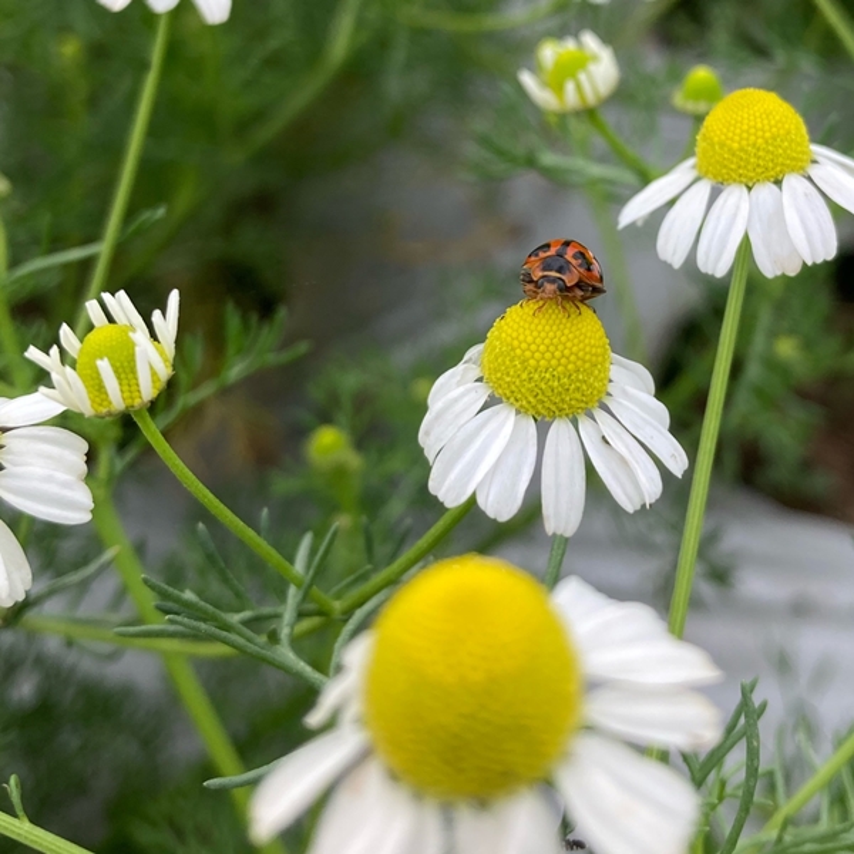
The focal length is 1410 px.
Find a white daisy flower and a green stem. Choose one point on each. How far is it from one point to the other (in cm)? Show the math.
White daisy flower: at (561, 394), depth ≈ 10.7 cm
Green stem: at (708, 446), depth ≈ 10.4 cm
Difference across the image ≈ 1.1 cm
Depth difference = 10.7 - 10.4 = 0.3 cm
Straight-line distance = sqrt(difference across the image^2 + depth difference^2) = sqrt(1.1^2 + 0.3^2) = 1.1 cm
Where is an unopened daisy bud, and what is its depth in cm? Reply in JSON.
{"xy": [113, 359], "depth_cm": 10.3}
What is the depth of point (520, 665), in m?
0.079
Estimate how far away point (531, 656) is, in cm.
8.0
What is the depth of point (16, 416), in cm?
11.1
